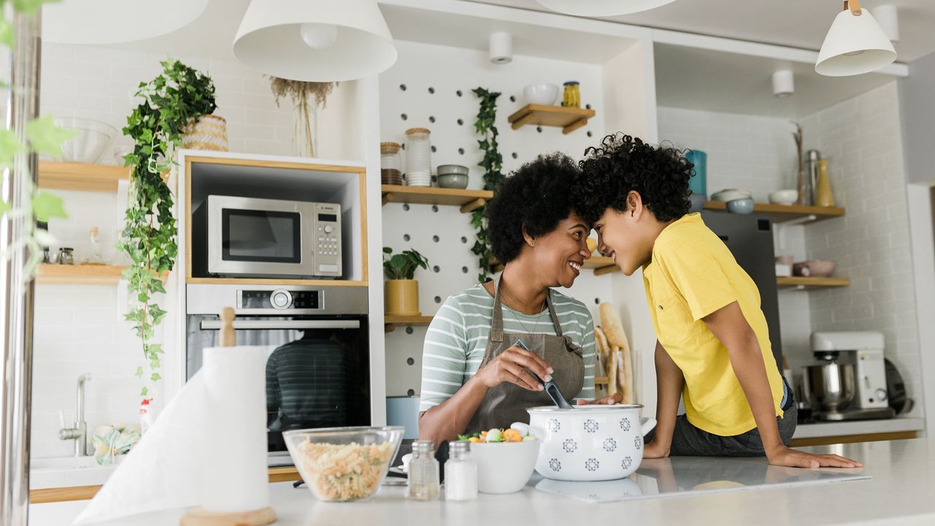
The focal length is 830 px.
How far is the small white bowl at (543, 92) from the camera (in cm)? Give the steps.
Edge pixels: (522, 92), (558, 94)
Physical size ~ 16.7 cm
Apparent size = sqrt((558 - 522)**2 + (94 - 92)**2) = 36 px
Distance = focal length * physical size / apparent size = 830 * 16.7 / 36 = 385.0 cm
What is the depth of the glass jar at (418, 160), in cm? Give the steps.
Edge pixels: (418, 127), (418, 186)
Physical size ~ 26.0 cm
Apparent size = 186 - 127 = 59 px
Distance = focal length * physical size / apparent size = 830 * 26.0 / 59 = 365.8 cm
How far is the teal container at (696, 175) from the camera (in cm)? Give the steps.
Edge pixels: (696, 149), (695, 195)
Physical size ~ 23.9 cm
Apparent size = sqrt((696 - 695)**2 + (195 - 149)**2) = 46 px
Distance = focal length * physical size / apparent size = 830 * 23.9 / 46 = 431.2 cm
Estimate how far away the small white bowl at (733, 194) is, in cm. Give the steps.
Edge pixels: (710, 197), (749, 192)
Physical size ~ 21.5 cm
Apparent size = sqrt((749 - 710)**2 + (197 - 192)**2) = 39 px
Distance = focal length * physical size / apparent size = 830 * 21.5 / 39 = 457.6 cm
